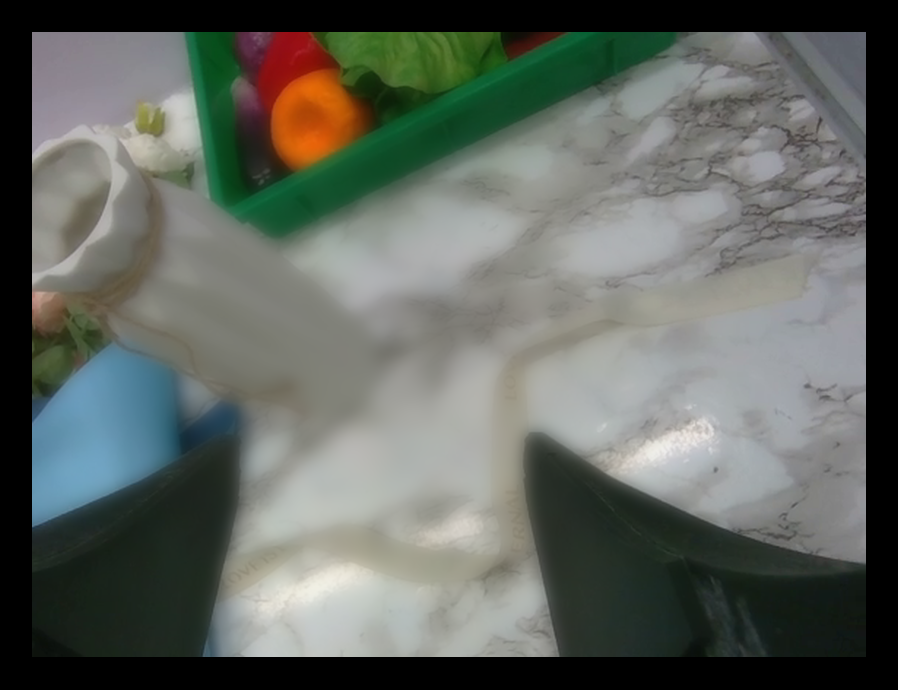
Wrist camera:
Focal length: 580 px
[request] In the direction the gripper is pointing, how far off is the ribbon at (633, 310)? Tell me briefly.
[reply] I'd say 18.5 centimetres.
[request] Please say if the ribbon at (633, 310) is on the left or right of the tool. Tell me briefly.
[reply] The ribbon at (633, 310)? right.
